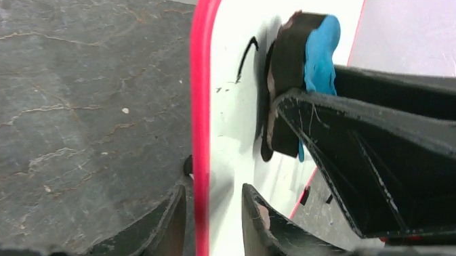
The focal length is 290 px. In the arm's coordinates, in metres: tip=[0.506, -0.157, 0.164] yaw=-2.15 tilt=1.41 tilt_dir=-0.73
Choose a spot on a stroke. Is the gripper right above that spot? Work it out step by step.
Stroke: pixel (244, 57)
Where the gripper would land: (212, 191)
Error right in the picture ~ -0.024 m (as if seen from straight overhead; perspective puts the point's pixel right of the landing spot)
Error up in the picture ~ 0.040 m
Picture right, in the arm's axes = (cos(yaw), sin(yaw)) = (cos(-2.15), sin(-2.15)) = (-0.547, -0.837)
Picture up, in the arm's axes = (-sin(yaw), cos(yaw)) = (0.837, -0.547)
Move = error right * picture right + error up * picture up = -0.024 * (-0.547, -0.837) + 0.040 * (0.837, -0.547) = (0.047, -0.002) m
Target = tip + move = (0.506, -0.157) + (0.047, -0.002) = (0.553, -0.159) m
Distance to move = sqrt(0.047**2 + (-0.002)**2) = 0.047 m
Lined up (within 0.02 m)? 0.047 >= 0.02, so no
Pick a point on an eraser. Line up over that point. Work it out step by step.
Eraser: pixel (318, 52)
Where the gripper would land: (212, 191)
Error right in the picture ~ 0.002 m
Error up in the picture ~ 0.044 m
Picture right, in the arm's axes = (cos(yaw), sin(yaw)) = (cos(-2.15), sin(-2.15)) = (-0.547, -0.837)
Picture up, in the arm's axes = (-sin(yaw), cos(yaw)) = (0.837, -0.547)
Move = error right * picture right + error up * picture up = 0.002 * (-0.547, -0.837) + 0.044 * (0.837, -0.547) = (0.036, -0.026) m
Target = tip + move = (0.506, -0.157) + (0.036, -0.026) = (0.542, -0.183) m
Distance to move = sqrt(0.036**2 + (-0.026)**2) = 0.044 m
Lined up already (within 0.02 m)? 0.044 >= 0.02, so no
